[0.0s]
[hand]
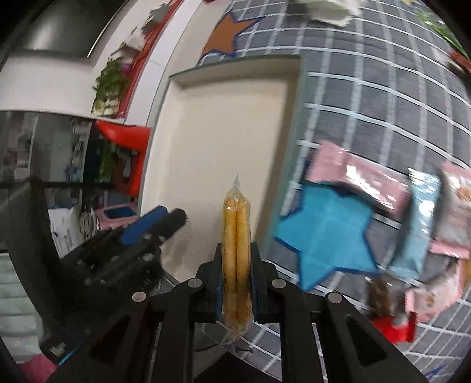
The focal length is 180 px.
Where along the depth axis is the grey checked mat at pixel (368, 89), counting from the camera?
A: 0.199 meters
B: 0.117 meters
B

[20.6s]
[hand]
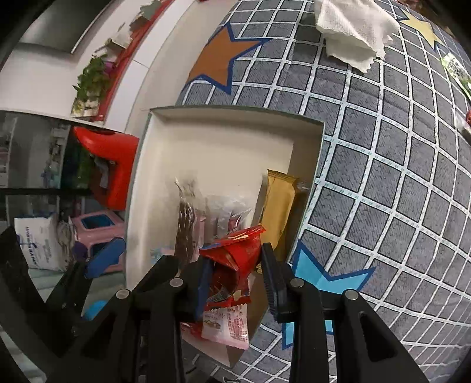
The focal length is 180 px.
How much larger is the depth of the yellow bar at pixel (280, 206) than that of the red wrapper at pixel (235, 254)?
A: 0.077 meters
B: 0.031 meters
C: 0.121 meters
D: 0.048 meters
D

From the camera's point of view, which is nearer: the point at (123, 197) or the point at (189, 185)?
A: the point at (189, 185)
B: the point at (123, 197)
A

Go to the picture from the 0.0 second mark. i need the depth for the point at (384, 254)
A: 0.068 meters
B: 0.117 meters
B

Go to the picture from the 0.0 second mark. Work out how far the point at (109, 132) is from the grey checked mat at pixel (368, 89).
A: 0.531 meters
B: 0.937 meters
B

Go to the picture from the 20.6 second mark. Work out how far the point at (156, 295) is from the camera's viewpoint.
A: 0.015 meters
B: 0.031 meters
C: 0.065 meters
C

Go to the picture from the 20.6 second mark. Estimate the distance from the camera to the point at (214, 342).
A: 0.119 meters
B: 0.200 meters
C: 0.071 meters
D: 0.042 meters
B

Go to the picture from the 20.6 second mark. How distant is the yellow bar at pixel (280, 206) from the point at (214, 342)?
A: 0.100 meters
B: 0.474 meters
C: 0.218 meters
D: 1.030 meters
C

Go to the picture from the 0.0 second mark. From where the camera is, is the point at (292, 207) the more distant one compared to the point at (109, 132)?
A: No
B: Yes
A

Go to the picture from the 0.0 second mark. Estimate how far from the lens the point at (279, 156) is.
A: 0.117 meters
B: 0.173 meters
B

